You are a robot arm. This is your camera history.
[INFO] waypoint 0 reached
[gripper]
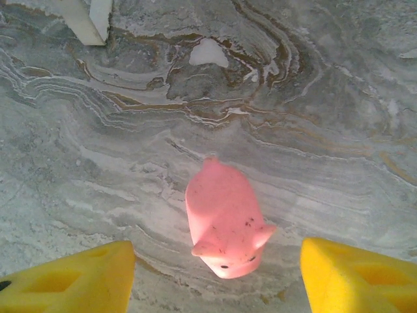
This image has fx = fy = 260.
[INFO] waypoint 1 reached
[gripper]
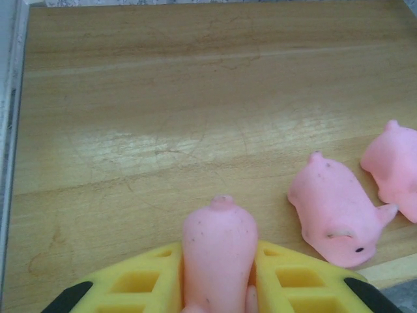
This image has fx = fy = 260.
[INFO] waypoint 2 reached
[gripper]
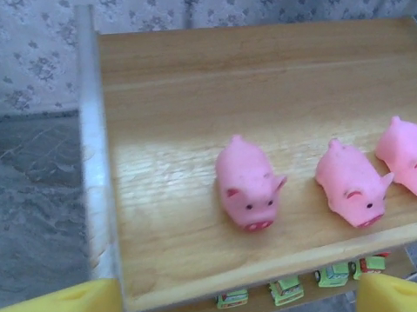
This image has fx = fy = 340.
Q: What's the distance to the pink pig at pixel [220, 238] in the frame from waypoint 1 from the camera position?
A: 3.0 in
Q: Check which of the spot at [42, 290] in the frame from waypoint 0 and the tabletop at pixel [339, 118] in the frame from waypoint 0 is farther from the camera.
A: the tabletop at pixel [339, 118] in the frame from waypoint 0
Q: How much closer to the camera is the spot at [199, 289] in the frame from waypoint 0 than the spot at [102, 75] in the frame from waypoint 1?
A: 1.1 in
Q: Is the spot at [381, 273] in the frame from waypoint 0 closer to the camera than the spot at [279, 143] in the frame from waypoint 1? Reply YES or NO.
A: YES
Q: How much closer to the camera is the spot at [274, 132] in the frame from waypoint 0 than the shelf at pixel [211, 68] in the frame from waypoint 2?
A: 4.6 in
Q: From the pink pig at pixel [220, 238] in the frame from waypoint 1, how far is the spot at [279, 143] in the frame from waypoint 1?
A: 3.2 in
